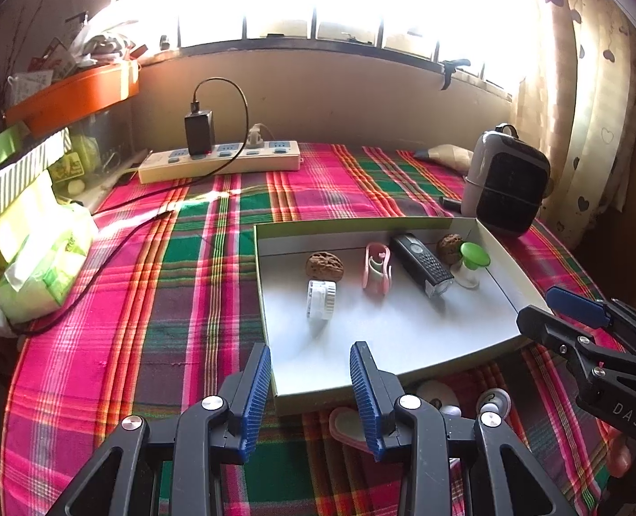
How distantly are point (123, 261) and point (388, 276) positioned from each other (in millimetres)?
251

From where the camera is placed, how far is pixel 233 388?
3.22 inches

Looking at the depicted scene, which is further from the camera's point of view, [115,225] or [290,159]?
[290,159]

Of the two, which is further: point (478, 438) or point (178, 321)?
point (178, 321)

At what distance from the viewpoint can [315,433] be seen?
0.136 m

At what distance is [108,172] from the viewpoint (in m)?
0.388

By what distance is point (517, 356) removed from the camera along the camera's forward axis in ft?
0.595

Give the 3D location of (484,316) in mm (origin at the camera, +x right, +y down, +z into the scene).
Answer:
(151, 50, 212)

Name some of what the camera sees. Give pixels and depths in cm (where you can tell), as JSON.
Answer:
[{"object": "black bike light", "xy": [423, 266], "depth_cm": 22.0}, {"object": "white round cap", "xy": [320, 299], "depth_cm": 18.2}, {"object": "power strip", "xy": [220, 159], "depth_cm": 36.5}, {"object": "white knob", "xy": [493, 403], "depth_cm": 13.5}, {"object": "tissue pack", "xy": [45, 262]}, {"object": "pink clip", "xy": [377, 266], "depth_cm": 22.8}]

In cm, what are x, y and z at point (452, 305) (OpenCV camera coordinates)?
(11.8, 4.0, 21.9)

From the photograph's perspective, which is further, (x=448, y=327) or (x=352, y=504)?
(x=448, y=327)

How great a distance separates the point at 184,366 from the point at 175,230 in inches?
6.43

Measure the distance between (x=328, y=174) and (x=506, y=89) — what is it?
0.607 metres

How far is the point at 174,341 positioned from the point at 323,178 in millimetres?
293

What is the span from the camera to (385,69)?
47.4 cm

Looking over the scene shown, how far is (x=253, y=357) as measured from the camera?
0.102 metres

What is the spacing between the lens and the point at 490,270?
25.5 cm

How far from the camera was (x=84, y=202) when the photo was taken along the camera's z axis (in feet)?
1.057
